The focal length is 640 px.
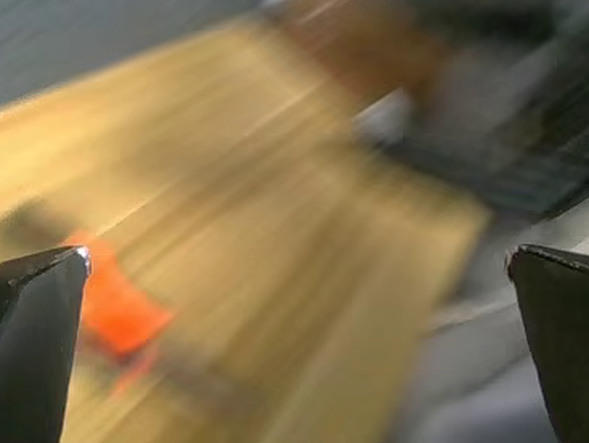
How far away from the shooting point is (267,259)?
42.4 centimetres

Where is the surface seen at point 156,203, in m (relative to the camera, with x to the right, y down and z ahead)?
(-0.088, -0.012, 0.401)

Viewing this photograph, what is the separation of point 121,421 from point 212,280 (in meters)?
0.108

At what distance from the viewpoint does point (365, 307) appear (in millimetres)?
445

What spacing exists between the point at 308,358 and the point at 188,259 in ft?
0.312

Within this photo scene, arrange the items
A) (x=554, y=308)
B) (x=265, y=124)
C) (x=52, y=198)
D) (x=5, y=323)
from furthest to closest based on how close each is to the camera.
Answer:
(x=265, y=124) → (x=52, y=198) → (x=554, y=308) → (x=5, y=323)

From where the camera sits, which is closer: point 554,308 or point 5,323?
point 5,323

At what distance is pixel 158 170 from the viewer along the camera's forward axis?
42.0cm

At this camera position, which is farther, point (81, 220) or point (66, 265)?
point (81, 220)

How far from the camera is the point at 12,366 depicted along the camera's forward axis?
72 mm

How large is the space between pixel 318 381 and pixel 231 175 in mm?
159

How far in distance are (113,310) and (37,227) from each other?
63mm

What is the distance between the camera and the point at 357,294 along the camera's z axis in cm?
44.9

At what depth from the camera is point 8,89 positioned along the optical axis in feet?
1.229

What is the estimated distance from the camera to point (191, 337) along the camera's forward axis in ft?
1.164

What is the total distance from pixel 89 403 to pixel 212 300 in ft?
0.326

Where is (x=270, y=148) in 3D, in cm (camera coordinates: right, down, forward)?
(-2.0, -5.8, 50.1)

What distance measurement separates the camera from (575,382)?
3.57 inches

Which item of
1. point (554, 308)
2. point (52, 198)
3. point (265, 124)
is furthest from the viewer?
point (265, 124)

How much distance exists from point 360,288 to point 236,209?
0.340 feet

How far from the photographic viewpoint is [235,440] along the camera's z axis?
0.329m

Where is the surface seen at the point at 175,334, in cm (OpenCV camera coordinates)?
(-6.6, 6.3, 35.1)

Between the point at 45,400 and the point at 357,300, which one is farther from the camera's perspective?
the point at 357,300
